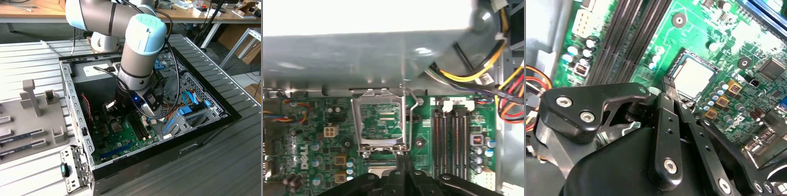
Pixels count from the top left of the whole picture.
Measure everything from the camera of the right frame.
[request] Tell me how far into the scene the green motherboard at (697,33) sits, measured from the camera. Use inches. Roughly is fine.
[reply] Looking through the camera, the green motherboard at (697,33) is about 5 inches away.
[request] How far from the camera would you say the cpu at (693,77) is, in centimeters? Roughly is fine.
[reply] The depth of the cpu at (693,77) is 15 centimeters.
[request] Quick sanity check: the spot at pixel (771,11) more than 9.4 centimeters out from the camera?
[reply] yes
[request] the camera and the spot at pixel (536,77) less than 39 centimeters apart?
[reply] yes
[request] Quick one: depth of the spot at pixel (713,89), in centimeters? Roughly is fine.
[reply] The spot at pixel (713,89) sits 17 centimeters from the camera.
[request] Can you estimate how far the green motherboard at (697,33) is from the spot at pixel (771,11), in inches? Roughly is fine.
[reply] The spot at pixel (771,11) and the green motherboard at (697,33) sit about 2 inches from each other.
